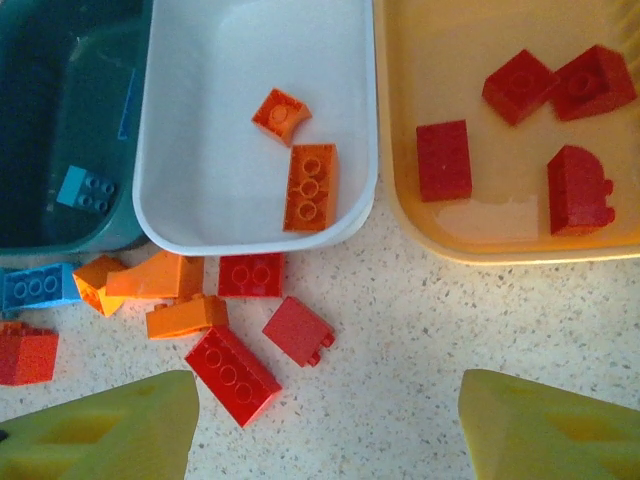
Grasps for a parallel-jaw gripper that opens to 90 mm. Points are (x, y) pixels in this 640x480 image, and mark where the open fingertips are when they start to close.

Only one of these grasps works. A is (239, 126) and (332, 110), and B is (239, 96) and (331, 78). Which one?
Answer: A

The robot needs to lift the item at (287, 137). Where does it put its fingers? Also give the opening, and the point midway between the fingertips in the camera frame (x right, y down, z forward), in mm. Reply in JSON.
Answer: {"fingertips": [[262, 156], [305, 87]], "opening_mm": 63, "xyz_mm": [-29, -95, 304]}

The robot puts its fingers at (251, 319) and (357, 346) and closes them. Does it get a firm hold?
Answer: Yes

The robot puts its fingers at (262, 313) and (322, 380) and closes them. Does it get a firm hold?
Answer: Yes

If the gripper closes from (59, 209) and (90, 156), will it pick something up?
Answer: No

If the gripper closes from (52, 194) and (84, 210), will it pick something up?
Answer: No

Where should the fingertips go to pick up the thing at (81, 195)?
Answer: [[81, 223], [111, 167]]

